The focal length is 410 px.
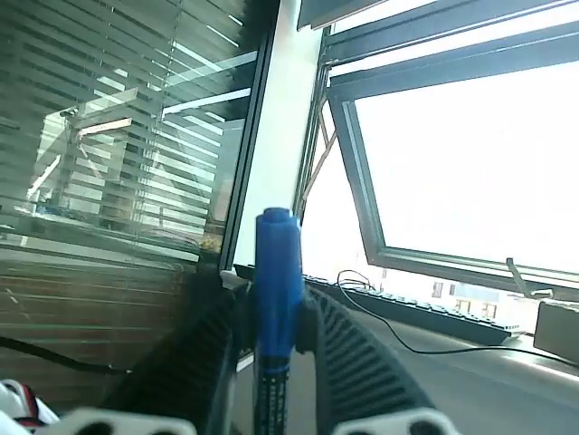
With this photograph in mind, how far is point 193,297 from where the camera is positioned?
0.768 metres

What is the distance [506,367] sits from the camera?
0.411 meters

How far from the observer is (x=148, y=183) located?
722 mm

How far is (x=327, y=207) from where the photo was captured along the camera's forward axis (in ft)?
3.177

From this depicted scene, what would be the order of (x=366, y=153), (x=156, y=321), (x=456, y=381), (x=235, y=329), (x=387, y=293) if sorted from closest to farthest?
(x=235, y=329), (x=456, y=381), (x=387, y=293), (x=156, y=321), (x=366, y=153)

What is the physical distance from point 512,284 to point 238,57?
28.02 inches

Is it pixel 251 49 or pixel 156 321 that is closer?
pixel 156 321

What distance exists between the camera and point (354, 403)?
8.1cm

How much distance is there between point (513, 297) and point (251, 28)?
76.9cm

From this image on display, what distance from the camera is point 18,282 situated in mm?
592

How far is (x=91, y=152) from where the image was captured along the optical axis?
2.162 ft

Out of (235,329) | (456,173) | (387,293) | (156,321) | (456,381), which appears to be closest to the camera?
(235,329)

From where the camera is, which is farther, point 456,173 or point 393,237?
point 393,237

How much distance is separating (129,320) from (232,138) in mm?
388

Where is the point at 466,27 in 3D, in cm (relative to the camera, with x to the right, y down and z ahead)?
(28.0, -32.3, 69.4)

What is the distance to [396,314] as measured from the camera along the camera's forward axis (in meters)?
0.500

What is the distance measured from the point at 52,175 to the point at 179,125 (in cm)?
22.8

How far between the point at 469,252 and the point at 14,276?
2.753 feet

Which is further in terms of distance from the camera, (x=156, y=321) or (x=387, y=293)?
(x=156, y=321)

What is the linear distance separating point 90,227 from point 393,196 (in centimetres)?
65.5

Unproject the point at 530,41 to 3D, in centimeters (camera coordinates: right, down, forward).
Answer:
(36.0, -27.7, 64.1)

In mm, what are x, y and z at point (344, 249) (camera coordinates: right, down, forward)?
(109, 79, 1019)

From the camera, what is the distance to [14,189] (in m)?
0.590
